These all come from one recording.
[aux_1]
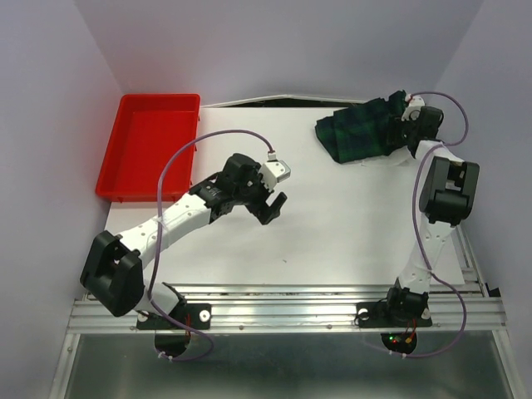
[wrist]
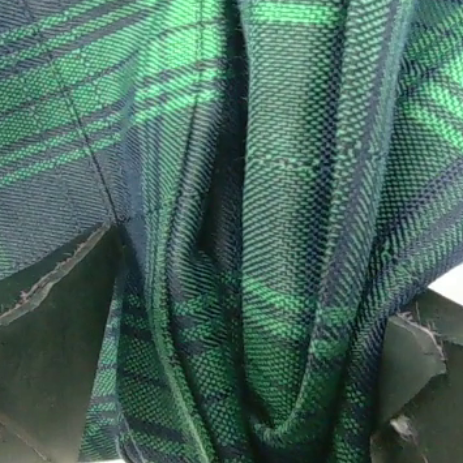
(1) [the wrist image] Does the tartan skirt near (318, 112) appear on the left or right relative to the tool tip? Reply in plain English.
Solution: Right, I think.
